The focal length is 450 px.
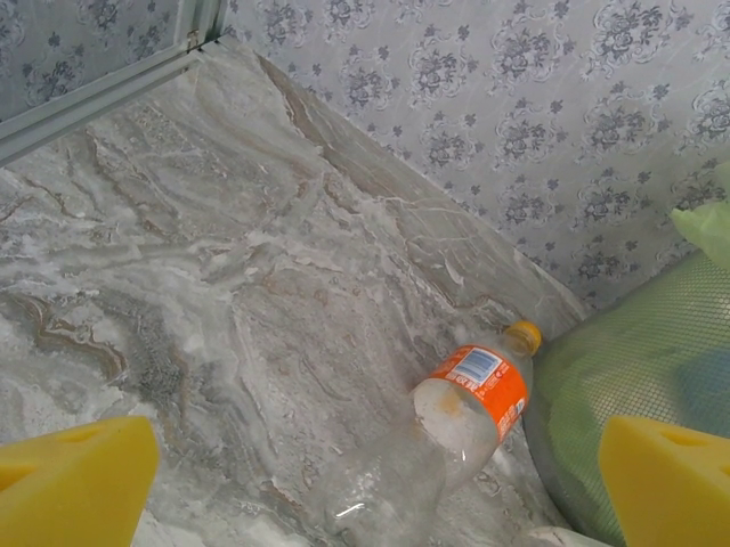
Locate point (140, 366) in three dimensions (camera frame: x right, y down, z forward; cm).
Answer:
(-14.7, 5.9, 28.5)

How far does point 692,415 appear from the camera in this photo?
0.919 ft

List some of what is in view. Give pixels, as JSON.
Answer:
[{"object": "orange-labelled clear bottle", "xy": [468, 393]}]

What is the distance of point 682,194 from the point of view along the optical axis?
0.447 m

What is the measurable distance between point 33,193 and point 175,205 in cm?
9.2

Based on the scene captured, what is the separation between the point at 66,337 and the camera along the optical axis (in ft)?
0.897

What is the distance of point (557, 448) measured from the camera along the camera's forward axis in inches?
14.48

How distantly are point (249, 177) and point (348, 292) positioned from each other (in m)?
0.139

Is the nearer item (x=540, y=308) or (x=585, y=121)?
(x=585, y=121)

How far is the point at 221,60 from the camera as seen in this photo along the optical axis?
46.6 cm

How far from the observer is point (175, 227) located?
0.346m

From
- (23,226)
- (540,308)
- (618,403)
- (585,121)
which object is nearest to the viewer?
(23,226)

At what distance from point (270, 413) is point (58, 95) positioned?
0.357 metres

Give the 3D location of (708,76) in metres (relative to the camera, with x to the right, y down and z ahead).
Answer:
(0.288, -0.168, 0.377)

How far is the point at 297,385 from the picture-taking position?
1.069ft

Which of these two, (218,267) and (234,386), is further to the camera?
(218,267)

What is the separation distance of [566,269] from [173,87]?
483 millimetres

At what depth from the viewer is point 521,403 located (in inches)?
13.11
